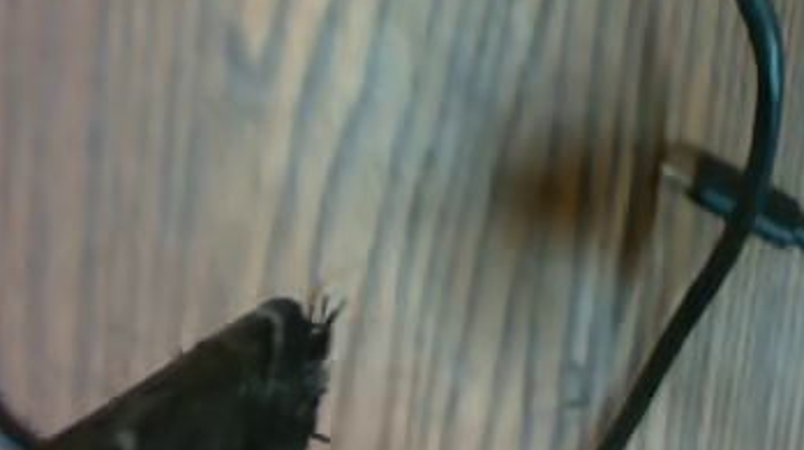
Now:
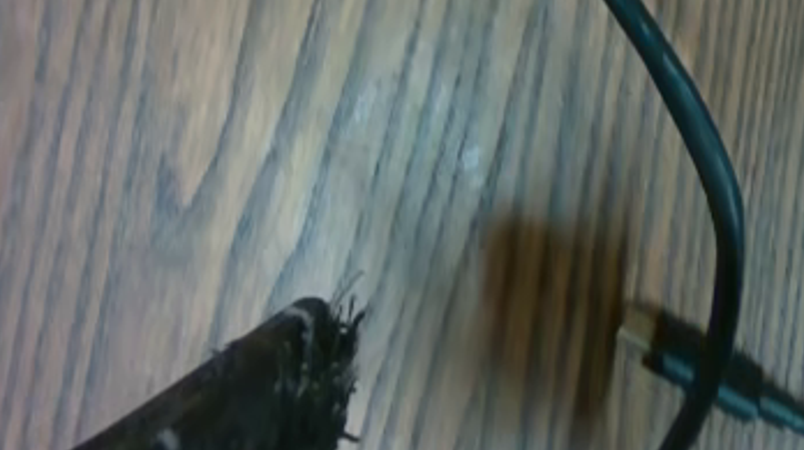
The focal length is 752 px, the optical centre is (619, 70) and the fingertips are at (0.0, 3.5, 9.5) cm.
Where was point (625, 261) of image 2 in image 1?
[667, 107]
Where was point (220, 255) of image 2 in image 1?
[289, 105]
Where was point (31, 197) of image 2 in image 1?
[112, 60]
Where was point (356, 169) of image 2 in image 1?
[410, 26]
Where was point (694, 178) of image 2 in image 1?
[734, 19]
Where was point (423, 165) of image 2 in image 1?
[473, 19]
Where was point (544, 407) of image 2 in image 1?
[595, 233]
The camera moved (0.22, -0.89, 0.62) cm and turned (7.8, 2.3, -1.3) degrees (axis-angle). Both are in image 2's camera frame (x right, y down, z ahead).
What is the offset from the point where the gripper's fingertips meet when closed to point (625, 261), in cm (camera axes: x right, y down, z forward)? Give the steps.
In image 1: (667, 107)
Lens distortion: small
Without the rotation = (667, 107) rotated by (-7.8, -2.3, 1.3) degrees = (635, 212)
Parallax in y = 212 - 261 = -49 px
Pixels from centre = 212 - 70 = 142 px
Depth = (focal length * move down - pixels from centre * move ahead) / parallax = (752 * (-0.89) - 142 * 0.62) / (-49) = (-669.28 - 88.04) / (-49) = -757.32 / (-49) = 15.5 cm
Right of the camera = (x - centre x) * depth / focal length = (625 - 619) * 15.5 / 752 = 0.1 cm
Down from the camera = (y - centre y) * depth / focal length = (261 - 70) * 15.5 / 752 = 3.9 cm
Offset = (right, down, depth) - fingertips = (0.1, 3.9, 15.5) - (0.0, 3.5, 9.5) = (0.1, 0.4, 6.0) cm
If I closed now, would that point be between the fingertips? no
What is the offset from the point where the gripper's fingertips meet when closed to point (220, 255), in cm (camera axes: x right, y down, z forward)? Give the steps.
In image 1: (289, 105)
Lens distortion: small
Without the rotation = (289, 105) rotated by (-7.8, -2.3, 1.3) degrees = (245, 202)
Parallax in y = 202 - 255 = -53 px
Pixels from centre = 202 - 70 = 132 px
Depth = (focal length * move down - pixels from centre * move ahead) / parallax = (752 * (-0.89) - 132 * 0.62) / (-53) = (-669.28 - 81.84) / (-53) = -751.12 / (-53) = 14.2 cm
Right of the camera = (x - centre x) * depth / focal length = (220 - 619) * 14.2 / 752 = -7.5 cm
Down from the camera = (y - centre y) * depth / focal length = (255 - 70) * 14.2 / 752 = 3.5 cm
Offset = (right, down, depth) - fingertips = (-7.5, 3.5, 14.2) - (0.0, 3.5, 9.5) = (-7.5, 0.0, 4.7) cm
If I closed now, would that point be between the fingertips? no
